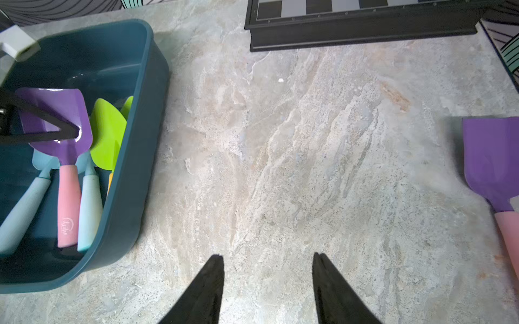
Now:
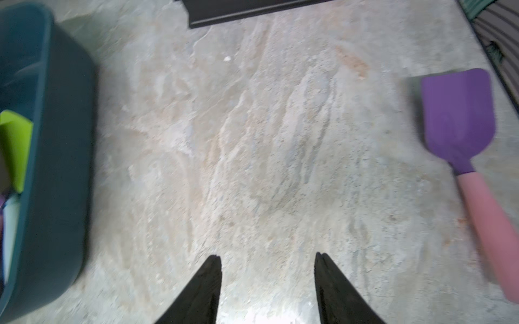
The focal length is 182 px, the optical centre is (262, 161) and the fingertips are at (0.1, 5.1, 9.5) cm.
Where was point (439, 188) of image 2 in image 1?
[476, 222]
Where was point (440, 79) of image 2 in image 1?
[480, 122]
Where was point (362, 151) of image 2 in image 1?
[399, 176]
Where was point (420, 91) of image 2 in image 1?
[461, 130]
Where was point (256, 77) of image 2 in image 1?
[305, 99]
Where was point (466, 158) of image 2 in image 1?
[504, 198]
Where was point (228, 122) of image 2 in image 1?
[276, 134]
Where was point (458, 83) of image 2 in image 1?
[498, 128]
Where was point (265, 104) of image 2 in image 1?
[312, 122]
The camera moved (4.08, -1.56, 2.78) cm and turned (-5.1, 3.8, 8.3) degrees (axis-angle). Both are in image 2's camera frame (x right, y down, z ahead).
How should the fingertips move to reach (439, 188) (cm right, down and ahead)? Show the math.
Same point in image 1: (476, 222)
Lens distortion: small, but non-square pixels can throw off triangulation
Depth ≈ 19.3 cm
Right of the camera ≈ 18.8 cm
Down from the camera ≈ 2.7 cm
Offset = (right, down, depth) - fingertips = (18.8, 2.7, 19.3) - (0.1, 5.1, 9.5) = (18.7, -2.4, 9.8) cm
Would closing now pinch that exact spot? no
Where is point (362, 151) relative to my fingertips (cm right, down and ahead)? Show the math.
Same point in image 1: (399, 176)
Lens distortion: small
Without the rotation = (399, 176) rotated by (5.1, -3.8, -8.3) degrees = (381, 141)
Parallax in x = 381 - 362 = 19 px
Pixels from centre = 381 - 262 = 119 px
Depth = (focal length · move right - pixels from centre · move ahead) / parallax = (182 · 4.08 - 119 · 2.78) / 19 = (742.56 - 330.82) / 19 = 411.74 / 19 = 21.7 cm
Right of the camera ≈ 11.8 cm
Down from the camera ≈ -1.1 cm
Offset = (right, down, depth) - fingertips = (11.8, -1.1, 21.7) - (0.1, 5.1, 9.5) = (11.7, -6.2, 12.2) cm
Would closing now pinch that exact spot? no
